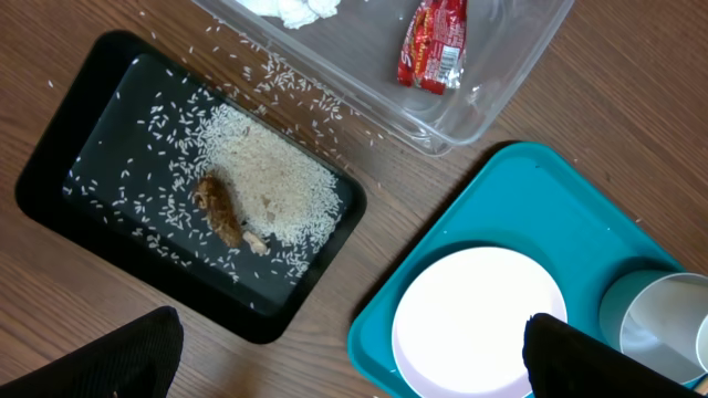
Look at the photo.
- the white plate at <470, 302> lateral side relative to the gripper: right
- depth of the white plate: 38.8 cm
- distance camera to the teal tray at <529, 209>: 38.0 cm
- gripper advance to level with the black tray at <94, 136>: 26.4 cm
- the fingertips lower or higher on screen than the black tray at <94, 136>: lower
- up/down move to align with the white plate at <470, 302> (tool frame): 19.8 cm down
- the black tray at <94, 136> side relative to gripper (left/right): left
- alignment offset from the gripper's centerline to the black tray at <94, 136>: 25.1 cm left, 2.4 cm down
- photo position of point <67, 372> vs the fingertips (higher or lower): lower
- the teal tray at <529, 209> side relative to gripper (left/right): right
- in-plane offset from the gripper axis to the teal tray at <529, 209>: 18.5 cm right, 10.4 cm down
